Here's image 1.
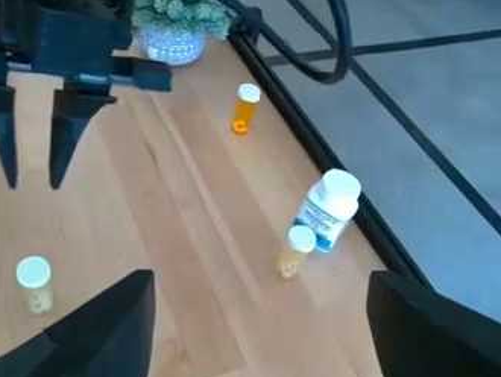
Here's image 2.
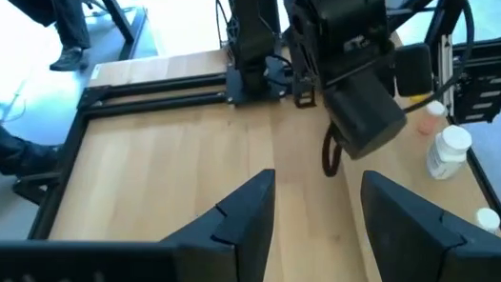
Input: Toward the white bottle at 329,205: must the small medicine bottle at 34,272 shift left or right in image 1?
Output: Right.
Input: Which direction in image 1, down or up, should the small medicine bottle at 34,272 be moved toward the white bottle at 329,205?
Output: Up.
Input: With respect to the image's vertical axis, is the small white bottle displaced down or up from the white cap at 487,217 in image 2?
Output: Up.
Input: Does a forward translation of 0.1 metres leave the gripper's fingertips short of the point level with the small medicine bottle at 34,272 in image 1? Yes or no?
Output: Yes.
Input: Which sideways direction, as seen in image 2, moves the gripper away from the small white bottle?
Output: Left.
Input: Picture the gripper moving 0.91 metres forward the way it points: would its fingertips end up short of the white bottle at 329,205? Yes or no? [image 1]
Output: No.
